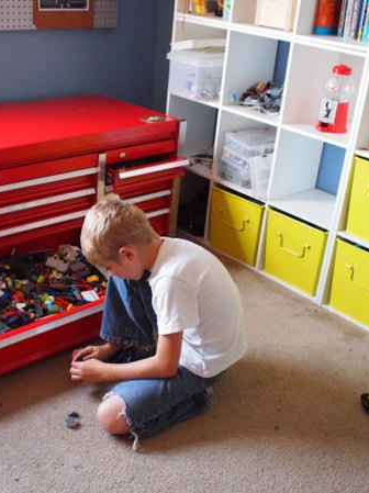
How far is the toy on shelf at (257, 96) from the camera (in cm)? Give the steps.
Edges: (231, 96), (282, 96)
Actual size ≈ 21.6 cm
Apparent size = 282 − 231 = 51 px
Focal length ≈ 610 px
Depth = focal length × actual size ÷ apparent size = 610 × 21.6 ÷ 51 = 258.4 cm
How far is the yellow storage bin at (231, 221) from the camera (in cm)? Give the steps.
Edges: (212, 186), (253, 266)
Actual size ≈ 39.2 cm
Apparent size = √((253 − 212)² + (266 − 186)²) = 90 px
Depth = focal length × actual size ÷ apparent size = 610 × 39.2 ÷ 90 = 265.7 cm
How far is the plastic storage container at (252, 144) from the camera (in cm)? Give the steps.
Edges: (223, 146), (275, 140)
Actual size ≈ 22.4 cm
Apparent size = √((275 − 223)² + (146 − 140)²) = 52 px
Depth = focal length × actual size ÷ apparent size = 610 × 22.4 ÷ 52 = 262.8 cm
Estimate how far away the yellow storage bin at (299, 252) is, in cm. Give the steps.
Edges: (269, 208), (313, 295)
Actual size ≈ 39.5 cm
Apparent size = √((313 − 269)² + (295 − 208)²) = 97 px
Depth = focal length × actual size ÷ apparent size = 610 × 39.5 ÷ 97 = 248.4 cm
